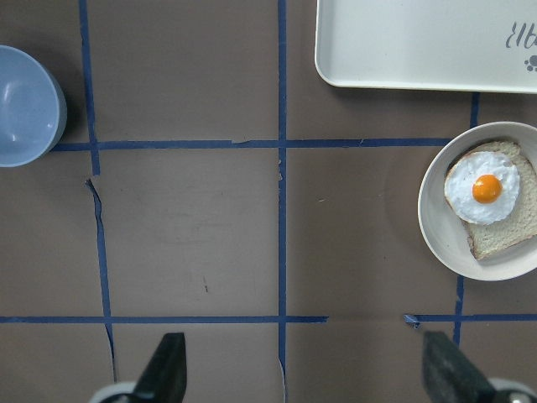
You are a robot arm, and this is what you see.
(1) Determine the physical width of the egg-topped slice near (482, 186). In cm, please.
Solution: Something like 9 cm.
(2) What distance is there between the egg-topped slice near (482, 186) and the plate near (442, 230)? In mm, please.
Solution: Estimated: 74 mm.
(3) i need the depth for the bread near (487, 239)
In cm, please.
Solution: Somewhere near 49 cm.
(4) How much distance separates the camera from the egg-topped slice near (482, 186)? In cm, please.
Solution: I'd estimate 47 cm.
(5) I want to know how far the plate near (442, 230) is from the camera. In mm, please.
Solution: 504 mm or so.
